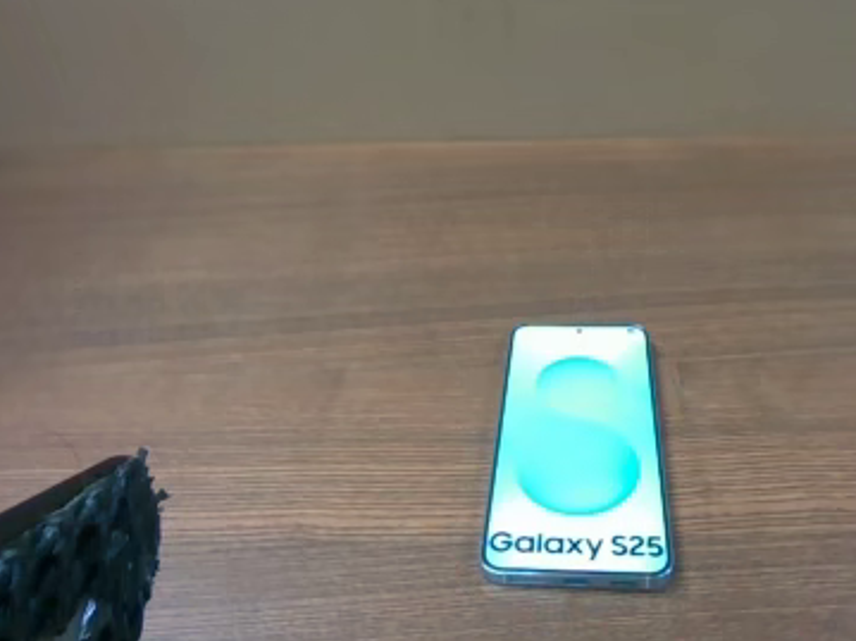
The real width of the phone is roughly 69 mm.
